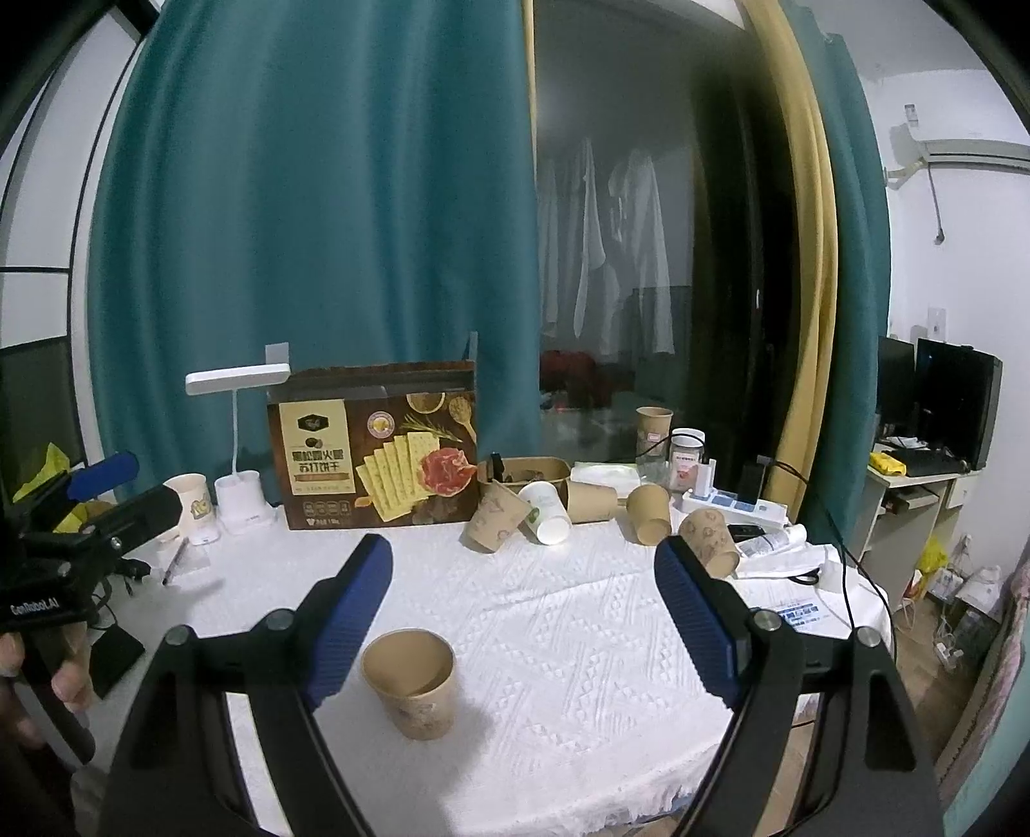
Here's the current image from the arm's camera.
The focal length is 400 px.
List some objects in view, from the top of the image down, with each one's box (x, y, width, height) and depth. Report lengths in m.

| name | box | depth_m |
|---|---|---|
| brown cracker box | [268, 361, 212, 168] | 0.580 |
| white desk lamp | [185, 362, 106, 170] | 0.561 |
| brown paper cup | [636, 406, 37, 52] | 0.750 |
| white plastic jar | [668, 428, 38, 64] | 0.698 |
| white paper cup | [214, 470, 58, 62] | 0.561 |
| white paper cup | [164, 473, 56, 72] | 0.495 |
| brown paper cup | [565, 480, 53, 43] | 0.607 |
| brown paper cup | [465, 481, 67, 71] | 0.536 |
| white paper cup | [518, 481, 54, 64] | 0.561 |
| brown paper cup | [626, 484, 45, 62] | 0.564 |
| white power strip | [679, 489, 110, 40] | 0.564 |
| brown paper cup | [679, 509, 61, 69] | 0.475 |
| white tube | [737, 524, 70, 34] | 0.485 |
| brown paper cup | [361, 629, 96, 111] | 0.293 |

